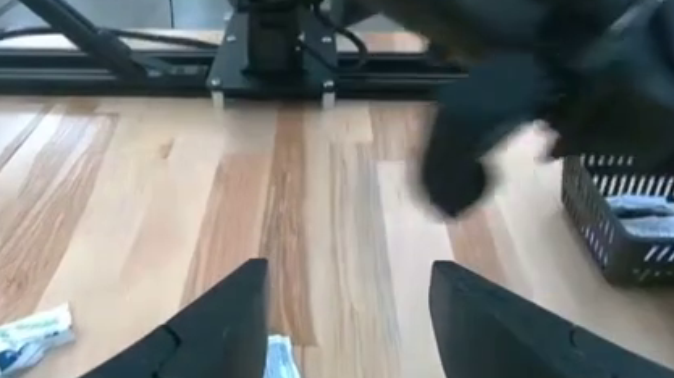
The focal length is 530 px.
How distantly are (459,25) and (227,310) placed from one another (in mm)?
173

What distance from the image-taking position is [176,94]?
20.39 inches

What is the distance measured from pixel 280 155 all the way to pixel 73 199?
0.552ft

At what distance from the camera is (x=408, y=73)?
539 millimetres

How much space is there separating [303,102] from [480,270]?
0.840ft

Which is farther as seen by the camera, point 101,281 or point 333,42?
point 333,42

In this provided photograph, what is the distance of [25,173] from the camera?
1.345 feet

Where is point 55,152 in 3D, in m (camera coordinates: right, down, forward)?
(-0.244, -0.032, 0.435)

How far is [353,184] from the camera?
41.8 cm

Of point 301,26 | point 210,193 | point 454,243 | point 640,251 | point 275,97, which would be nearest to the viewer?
point 640,251

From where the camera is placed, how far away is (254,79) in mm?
503

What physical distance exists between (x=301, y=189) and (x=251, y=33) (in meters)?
0.18

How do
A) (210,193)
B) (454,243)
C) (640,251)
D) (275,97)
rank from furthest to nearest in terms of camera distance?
1. (275,97)
2. (210,193)
3. (454,243)
4. (640,251)

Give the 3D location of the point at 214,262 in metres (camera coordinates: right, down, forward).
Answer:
(-0.082, 0.049, 0.343)

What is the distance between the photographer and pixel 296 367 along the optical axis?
28.4 cm

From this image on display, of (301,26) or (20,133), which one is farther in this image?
(301,26)

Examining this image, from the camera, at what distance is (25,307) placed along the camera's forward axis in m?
0.30

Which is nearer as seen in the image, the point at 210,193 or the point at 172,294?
the point at 172,294

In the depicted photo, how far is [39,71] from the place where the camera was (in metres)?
0.52

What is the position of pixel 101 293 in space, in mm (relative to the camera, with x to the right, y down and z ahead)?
(-148, 65, 317)

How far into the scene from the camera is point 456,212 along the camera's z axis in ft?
0.69

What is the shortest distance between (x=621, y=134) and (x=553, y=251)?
18.1 cm

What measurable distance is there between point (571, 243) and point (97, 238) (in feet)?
1.09
